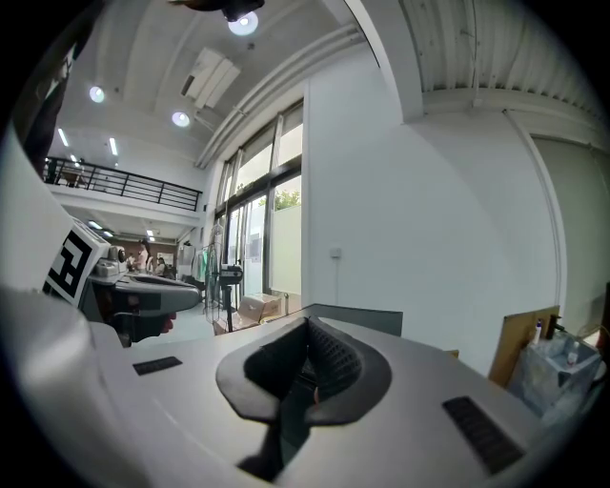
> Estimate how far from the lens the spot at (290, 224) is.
2.19 metres
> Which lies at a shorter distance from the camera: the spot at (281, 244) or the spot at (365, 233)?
the spot at (365, 233)
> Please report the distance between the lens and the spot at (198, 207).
4.43 metres
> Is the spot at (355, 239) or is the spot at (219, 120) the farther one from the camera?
the spot at (219, 120)
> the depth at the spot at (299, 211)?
2.10 metres
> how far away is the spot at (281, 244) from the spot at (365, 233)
1.42 metres
